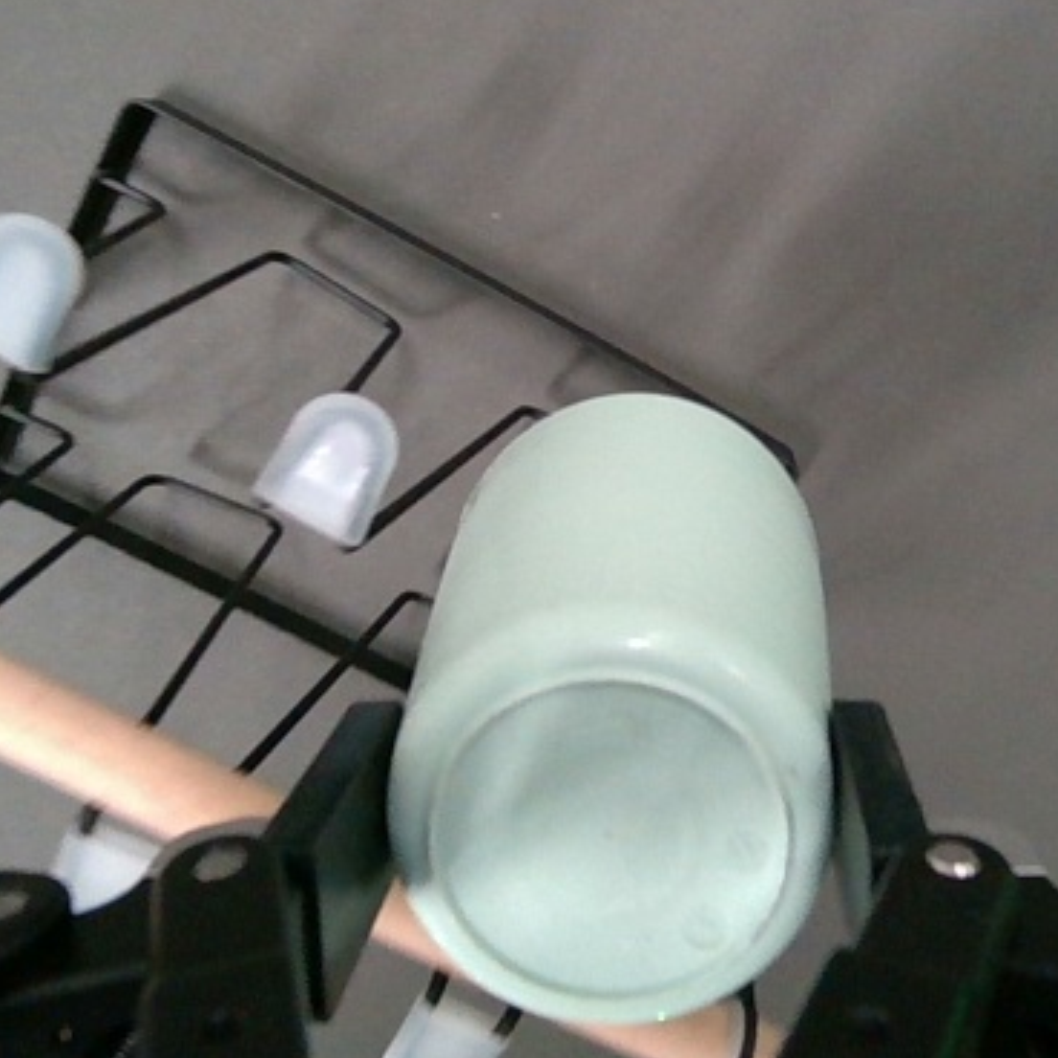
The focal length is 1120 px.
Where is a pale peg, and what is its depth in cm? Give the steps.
Location: (332, 464)
Endpoints: (301, 526), (366, 397)
Span in pixels = sqrt((366 - 301)^2 + (526 - 397)^2) = 144 px
Physical span ≈ 2.6 cm
Distance = focal length * physical span / span in pixels = 1120 * 2.6 / 144 = 20.2 cm
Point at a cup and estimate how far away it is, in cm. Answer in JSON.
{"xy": [631, 688], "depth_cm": 12.8}
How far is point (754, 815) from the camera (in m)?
0.130
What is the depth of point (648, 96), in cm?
33.1
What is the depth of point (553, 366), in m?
0.348
